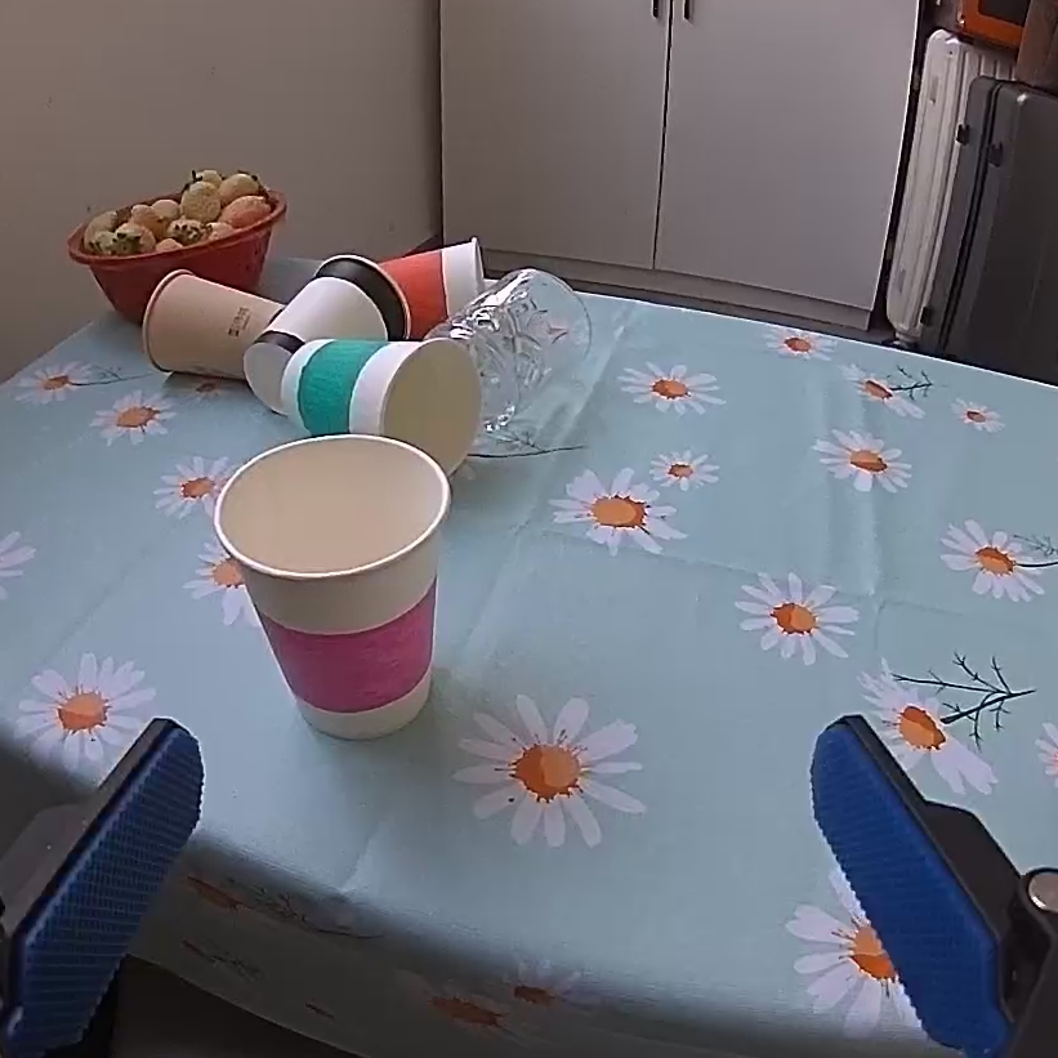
depth reading for the tan paper cup seen at (199, 324): 468 mm.
true width of the pink-banded paper cup seen at (327, 527): 60 mm.
length (the pink-banded paper cup seen at (327, 527)): 103 mm.
the tan paper cup seen at (199, 324) ↔ the pink-banded paper cup seen at (327, 527) distance: 265 mm.
